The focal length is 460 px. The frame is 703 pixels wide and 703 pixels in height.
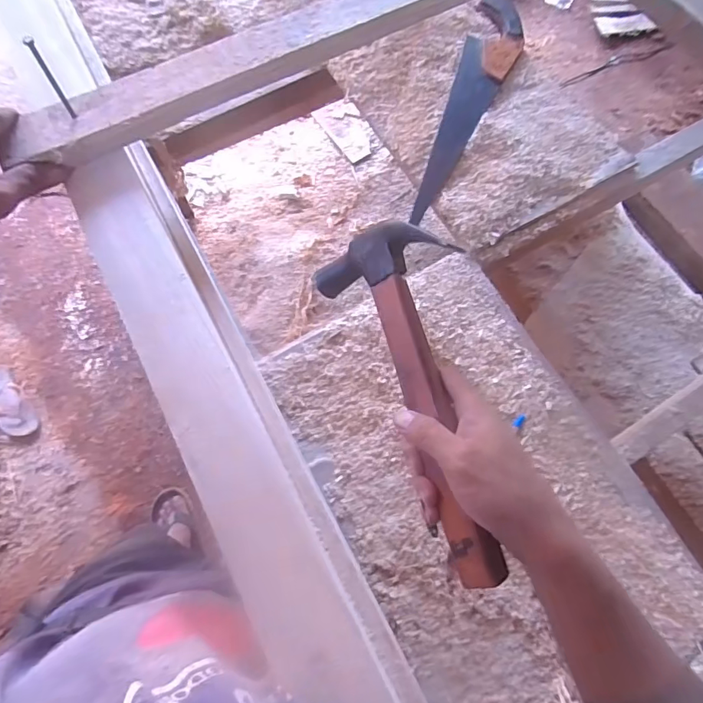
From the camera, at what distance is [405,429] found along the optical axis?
12.79 inches

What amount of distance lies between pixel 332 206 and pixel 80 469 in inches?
44.13

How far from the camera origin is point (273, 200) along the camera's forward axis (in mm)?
1560

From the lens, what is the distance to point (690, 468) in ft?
2.826

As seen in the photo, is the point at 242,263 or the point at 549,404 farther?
the point at 242,263

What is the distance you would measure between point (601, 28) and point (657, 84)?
0.335 m

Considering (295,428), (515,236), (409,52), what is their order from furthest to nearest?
(409,52)
(515,236)
(295,428)

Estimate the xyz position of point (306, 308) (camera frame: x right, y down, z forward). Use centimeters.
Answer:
(-13.6, -13.1, 138.1)

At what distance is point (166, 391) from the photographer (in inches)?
13.24

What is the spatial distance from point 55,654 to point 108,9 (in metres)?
0.899

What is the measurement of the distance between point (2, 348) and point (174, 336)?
1.403 metres

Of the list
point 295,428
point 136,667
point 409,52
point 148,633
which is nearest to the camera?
point 136,667

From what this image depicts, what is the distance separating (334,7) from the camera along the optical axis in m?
0.441

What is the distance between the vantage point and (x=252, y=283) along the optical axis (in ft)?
4.809

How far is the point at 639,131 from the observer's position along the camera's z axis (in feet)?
5.831

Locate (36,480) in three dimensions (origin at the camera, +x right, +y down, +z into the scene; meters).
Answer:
(-0.878, 0.361, 1.280)

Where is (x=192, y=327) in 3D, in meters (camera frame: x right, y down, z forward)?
(-0.123, -0.018, 0.354)

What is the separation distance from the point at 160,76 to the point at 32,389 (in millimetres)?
1284

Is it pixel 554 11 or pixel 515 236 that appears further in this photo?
pixel 554 11

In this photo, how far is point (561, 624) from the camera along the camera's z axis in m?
0.297

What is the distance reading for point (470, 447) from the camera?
293 millimetres

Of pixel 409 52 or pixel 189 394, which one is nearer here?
pixel 189 394

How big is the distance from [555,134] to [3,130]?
0.686 meters
